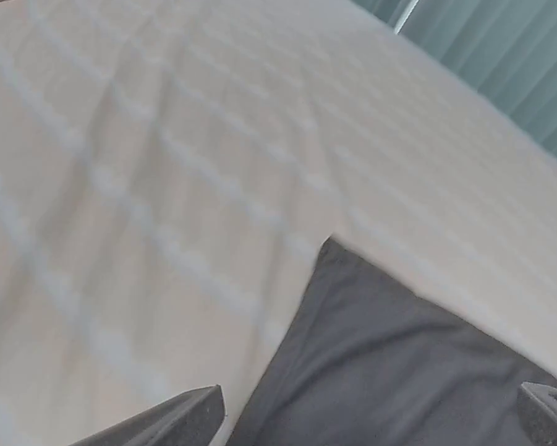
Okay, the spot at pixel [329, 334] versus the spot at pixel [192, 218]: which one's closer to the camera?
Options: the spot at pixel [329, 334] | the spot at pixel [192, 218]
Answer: the spot at pixel [329, 334]
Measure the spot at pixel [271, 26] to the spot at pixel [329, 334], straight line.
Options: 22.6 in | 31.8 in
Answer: 22.6 in
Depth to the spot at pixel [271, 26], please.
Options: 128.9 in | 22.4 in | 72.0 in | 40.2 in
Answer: 22.4 in
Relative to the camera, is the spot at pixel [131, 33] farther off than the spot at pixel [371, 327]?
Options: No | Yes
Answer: Yes
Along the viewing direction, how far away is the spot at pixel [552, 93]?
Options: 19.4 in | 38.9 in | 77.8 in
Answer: 38.9 in
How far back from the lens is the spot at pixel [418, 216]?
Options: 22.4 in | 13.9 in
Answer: 13.9 in
